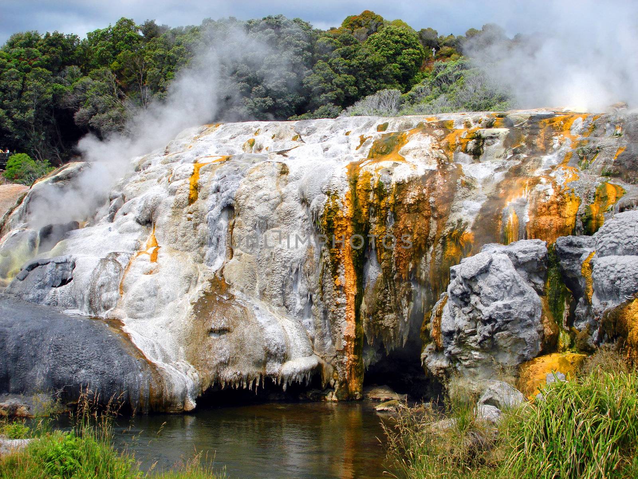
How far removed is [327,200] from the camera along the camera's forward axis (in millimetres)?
13750

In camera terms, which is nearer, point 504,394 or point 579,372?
point 579,372

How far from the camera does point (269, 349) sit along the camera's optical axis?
42.2 feet

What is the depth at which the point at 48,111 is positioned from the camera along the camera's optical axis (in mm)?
30234

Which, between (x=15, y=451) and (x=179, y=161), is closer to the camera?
(x=15, y=451)

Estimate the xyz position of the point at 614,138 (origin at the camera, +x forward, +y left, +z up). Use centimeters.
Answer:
(1404, -698, 238)

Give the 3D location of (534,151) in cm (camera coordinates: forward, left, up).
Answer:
(1464, -531, 217)

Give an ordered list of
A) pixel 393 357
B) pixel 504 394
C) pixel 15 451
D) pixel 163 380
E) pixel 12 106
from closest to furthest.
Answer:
pixel 15 451 < pixel 504 394 < pixel 163 380 < pixel 393 357 < pixel 12 106

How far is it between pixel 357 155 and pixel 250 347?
6.51 m

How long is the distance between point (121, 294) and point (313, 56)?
2021cm

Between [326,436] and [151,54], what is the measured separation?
26.2 metres

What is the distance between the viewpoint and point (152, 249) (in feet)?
49.2

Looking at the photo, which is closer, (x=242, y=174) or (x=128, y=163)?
(x=242, y=174)

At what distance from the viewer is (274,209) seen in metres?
14.8

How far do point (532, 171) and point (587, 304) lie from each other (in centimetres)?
415

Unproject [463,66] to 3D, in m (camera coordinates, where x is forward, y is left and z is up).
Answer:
(32.12, -7.84, 9.35)

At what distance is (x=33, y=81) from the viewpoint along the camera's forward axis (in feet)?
96.5

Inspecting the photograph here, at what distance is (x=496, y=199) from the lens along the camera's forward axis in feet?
43.4

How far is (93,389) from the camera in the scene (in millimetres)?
10914

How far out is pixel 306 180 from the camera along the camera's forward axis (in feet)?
48.0

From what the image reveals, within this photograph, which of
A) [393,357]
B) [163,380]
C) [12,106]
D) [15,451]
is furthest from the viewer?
[12,106]

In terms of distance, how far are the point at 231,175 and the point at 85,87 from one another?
60.4 feet

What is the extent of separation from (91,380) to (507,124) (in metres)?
12.5
